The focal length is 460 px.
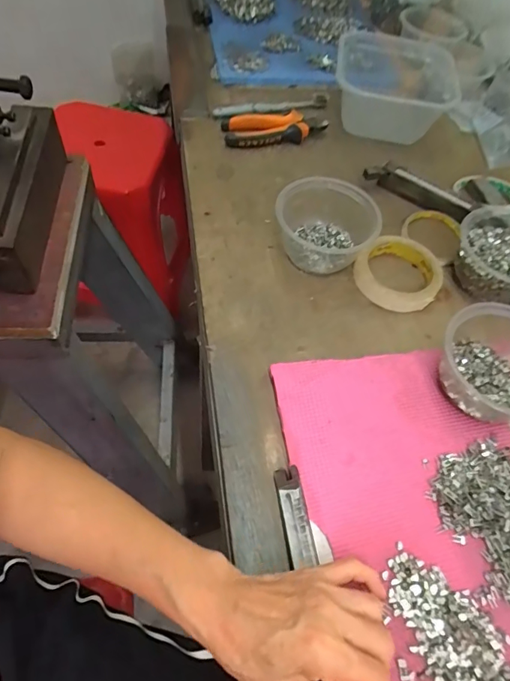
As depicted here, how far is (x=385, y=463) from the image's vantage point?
40.7cm

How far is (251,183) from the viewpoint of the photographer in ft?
1.931

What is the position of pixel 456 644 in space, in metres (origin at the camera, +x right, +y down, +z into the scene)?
(0.147, 0.221, 0.334)

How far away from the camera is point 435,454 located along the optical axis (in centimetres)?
41.7

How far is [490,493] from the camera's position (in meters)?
0.390

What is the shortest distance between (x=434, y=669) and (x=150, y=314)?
0.795m

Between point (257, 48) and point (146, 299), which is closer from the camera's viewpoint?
point (257, 48)

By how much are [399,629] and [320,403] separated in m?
0.185

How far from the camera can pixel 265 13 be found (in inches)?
32.24

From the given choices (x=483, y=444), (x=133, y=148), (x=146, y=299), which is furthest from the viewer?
(x=133, y=148)

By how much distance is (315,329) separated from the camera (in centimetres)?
48.8

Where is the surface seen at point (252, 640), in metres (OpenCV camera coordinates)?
(-0.002, 0.186, 0.285)

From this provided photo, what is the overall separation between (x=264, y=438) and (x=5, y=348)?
322 mm

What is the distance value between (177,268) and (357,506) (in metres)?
0.889

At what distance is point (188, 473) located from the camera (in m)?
1.043

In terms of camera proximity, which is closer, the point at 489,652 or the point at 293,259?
the point at 489,652

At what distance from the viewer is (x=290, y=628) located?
0.283 m

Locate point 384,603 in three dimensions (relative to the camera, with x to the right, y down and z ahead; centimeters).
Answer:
(9.7, 19.8, 34.5)

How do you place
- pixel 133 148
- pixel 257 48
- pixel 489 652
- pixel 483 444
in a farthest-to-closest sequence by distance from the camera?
pixel 133 148 → pixel 257 48 → pixel 483 444 → pixel 489 652

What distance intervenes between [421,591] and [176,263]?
955 mm

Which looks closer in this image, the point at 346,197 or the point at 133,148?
the point at 346,197

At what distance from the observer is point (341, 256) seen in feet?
1.700

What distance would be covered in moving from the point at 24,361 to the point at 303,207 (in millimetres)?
378
